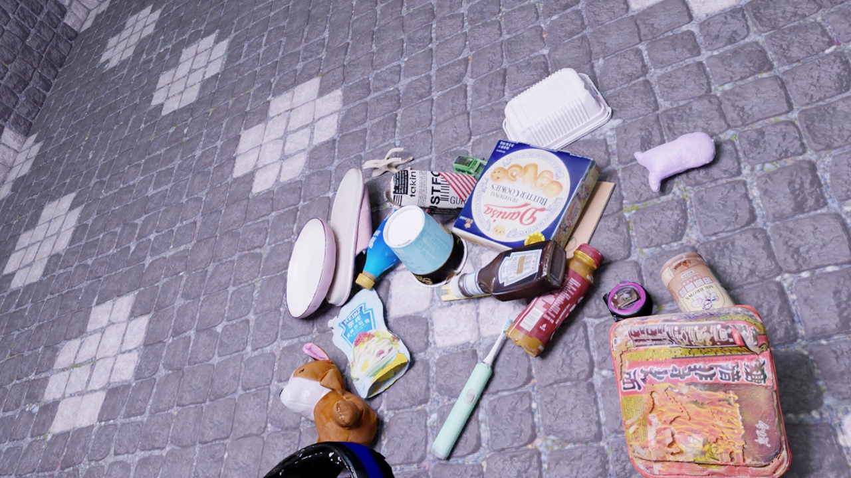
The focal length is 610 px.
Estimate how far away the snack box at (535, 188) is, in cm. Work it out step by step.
Endpoints: (552, 150), (502, 250)
Actual span: about 17.9 cm
Span in pixels = sqrt((552 - 502)^2 + (250 - 150)^2) = 112 px
Distance from the camera = focal length * actual span / span in pixels = 610 * 17.9 / 112 = 97.5 cm
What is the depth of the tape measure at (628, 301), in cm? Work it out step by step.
Endpoints: (603, 300), (652, 300)
Actual span: about 6.6 cm
Span in pixels = 652 - 603 = 49 px
Distance from the camera = focal length * actual span / span in pixels = 610 * 6.6 / 49 = 82.2 cm
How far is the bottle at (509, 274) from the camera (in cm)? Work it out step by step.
Endpoints: (439, 296), (567, 261)
Actual span: about 19.5 cm
Span in pixels = sqrt((567 - 439)^2 + (296 - 261)^2) = 133 px
Distance from the camera = focal length * actual span / span in pixels = 610 * 19.5 / 133 = 89.4 cm
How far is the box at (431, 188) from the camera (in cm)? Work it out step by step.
Endpoints: (388, 188), (469, 195)
Actual span: about 14.0 cm
Span in pixels = sqrt((469 - 388)^2 + (195 - 188)^2) = 81 px
Distance from the camera = focal length * actual span / span in pixels = 610 * 14.0 / 81 = 105.4 cm
